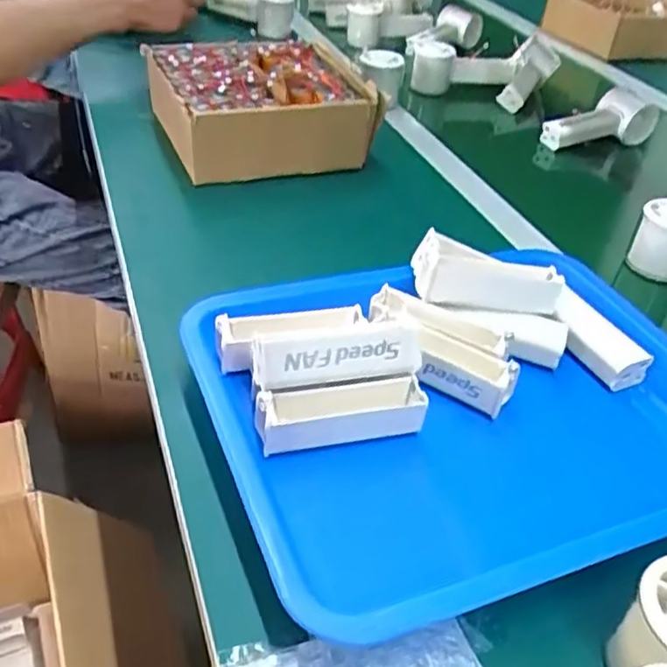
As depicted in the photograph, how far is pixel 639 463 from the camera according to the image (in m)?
0.48

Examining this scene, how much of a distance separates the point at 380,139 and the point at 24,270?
602 millimetres

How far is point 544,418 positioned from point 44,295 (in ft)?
2.94

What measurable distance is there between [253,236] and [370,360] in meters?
0.40

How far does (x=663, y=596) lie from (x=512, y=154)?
2.986ft

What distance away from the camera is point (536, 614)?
0.34 m

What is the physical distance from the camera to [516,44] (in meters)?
1.07

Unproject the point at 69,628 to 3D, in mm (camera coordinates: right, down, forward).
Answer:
(-295, 329, 766)

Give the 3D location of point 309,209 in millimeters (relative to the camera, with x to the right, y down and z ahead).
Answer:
(-27, -140, 777)

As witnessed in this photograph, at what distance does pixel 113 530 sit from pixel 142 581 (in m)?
0.07

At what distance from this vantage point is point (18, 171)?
1070mm

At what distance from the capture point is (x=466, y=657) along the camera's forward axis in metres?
0.33

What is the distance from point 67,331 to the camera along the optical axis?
1.18 m

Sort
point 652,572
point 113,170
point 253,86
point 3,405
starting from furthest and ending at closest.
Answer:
point 3,405 → point 113,170 → point 253,86 → point 652,572

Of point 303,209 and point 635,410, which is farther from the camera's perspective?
point 303,209

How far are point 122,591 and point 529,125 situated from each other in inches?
34.75

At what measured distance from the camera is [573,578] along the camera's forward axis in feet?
1.14

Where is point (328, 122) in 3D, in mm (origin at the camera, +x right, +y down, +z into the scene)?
(-5, -220, 716)

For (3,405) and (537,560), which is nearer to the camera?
(537,560)

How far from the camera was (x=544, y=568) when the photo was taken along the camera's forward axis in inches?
13.24

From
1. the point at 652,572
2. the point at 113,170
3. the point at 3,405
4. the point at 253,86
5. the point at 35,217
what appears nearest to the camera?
the point at 652,572

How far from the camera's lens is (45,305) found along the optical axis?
1133 mm

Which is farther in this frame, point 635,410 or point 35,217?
point 35,217
